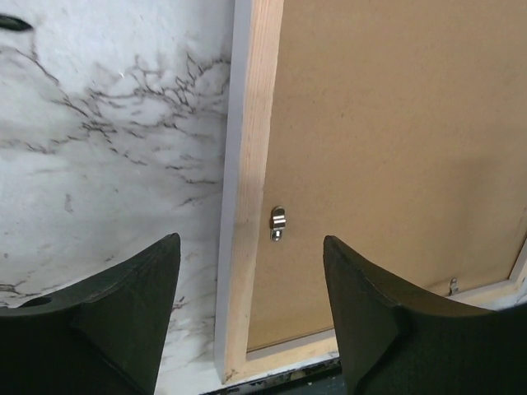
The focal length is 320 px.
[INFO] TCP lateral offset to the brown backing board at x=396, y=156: 9.3 centimeters right
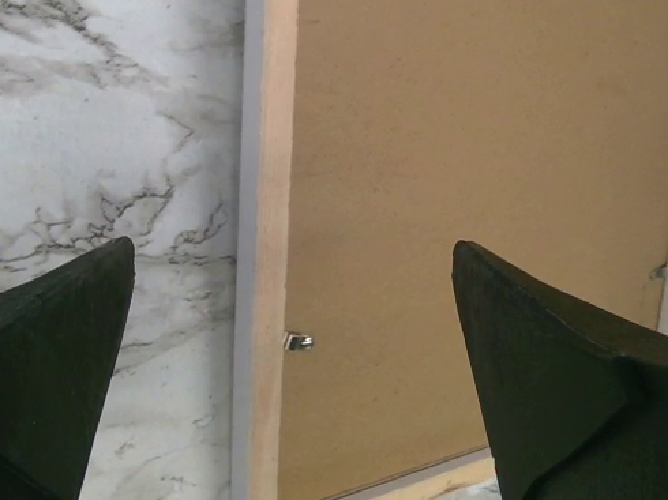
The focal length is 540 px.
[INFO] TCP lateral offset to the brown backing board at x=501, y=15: 10.2 centimeters right
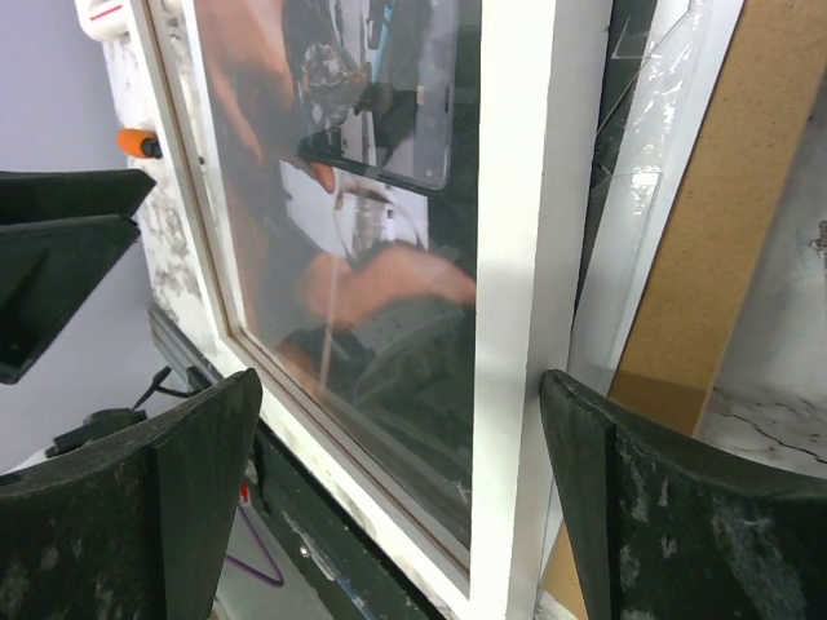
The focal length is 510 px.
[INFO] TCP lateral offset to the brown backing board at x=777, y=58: 7.2 centimeters right
